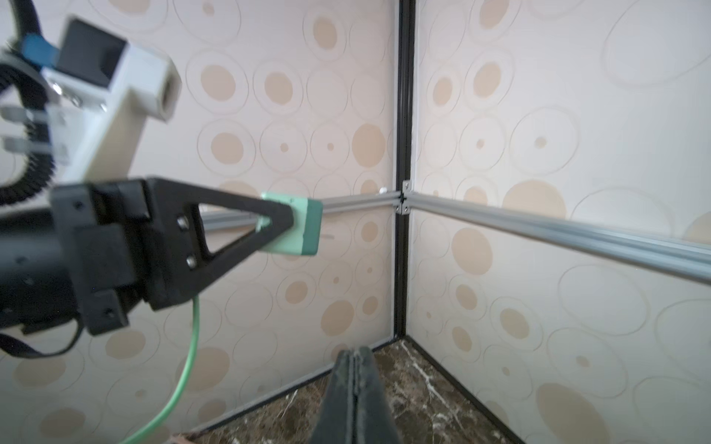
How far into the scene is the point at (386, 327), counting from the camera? 82.6 cm
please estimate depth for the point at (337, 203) 61.4 cm
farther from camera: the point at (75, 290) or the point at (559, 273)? the point at (559, 273)
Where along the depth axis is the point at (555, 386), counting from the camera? 45.9 cm
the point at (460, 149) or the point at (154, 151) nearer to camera the point at (154, 151)
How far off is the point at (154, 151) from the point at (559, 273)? 73.7 cm
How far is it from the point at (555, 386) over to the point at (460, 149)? 46.7 cm
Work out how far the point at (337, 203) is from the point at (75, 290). 51.8 cm
